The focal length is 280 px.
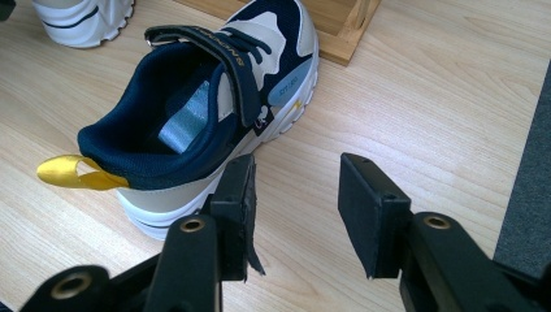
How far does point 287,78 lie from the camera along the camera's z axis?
21.0 centimetres

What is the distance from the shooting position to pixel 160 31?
0.559 ft

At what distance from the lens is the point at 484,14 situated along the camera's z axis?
0.273 metres

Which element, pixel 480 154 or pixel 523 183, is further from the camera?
pixel 523 183

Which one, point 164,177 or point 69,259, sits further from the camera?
point 69,259

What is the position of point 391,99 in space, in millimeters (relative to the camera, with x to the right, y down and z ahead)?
(104, -50, 251)

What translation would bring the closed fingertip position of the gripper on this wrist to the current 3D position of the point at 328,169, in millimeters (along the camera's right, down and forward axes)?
(35, 5, 121)

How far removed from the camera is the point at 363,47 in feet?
0.884

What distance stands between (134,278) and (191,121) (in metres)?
0.135

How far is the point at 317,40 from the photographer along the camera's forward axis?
0.837ft

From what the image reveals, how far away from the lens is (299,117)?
0.815ft

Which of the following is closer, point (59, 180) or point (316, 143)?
point (59, 180)

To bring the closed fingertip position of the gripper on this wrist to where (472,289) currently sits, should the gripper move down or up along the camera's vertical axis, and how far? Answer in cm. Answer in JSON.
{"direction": "down", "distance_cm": 1.7}

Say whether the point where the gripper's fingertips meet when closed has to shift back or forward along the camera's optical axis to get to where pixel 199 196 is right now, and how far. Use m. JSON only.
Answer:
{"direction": "forward", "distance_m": 0.080}

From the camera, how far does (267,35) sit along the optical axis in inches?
8.37

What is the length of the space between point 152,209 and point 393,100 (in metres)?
0.213

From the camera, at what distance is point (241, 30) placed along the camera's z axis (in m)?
0.213

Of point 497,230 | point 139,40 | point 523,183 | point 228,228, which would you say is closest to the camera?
point 228,228

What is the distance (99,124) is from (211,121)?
63 mm

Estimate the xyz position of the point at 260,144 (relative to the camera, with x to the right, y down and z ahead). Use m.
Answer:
(-0.012, -0.009, 0.243)

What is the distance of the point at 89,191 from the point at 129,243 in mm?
60

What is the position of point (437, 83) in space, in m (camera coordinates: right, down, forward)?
(0.146, -0.065, 0.253)

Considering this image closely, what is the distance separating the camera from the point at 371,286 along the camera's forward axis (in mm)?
203

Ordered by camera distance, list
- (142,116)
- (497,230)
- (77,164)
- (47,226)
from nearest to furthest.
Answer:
(77,164), (142,116), (497,230), (47,226)

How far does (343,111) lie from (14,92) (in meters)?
0.318

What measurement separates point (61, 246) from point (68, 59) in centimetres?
18.6

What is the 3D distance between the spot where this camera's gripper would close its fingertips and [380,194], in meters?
0.043
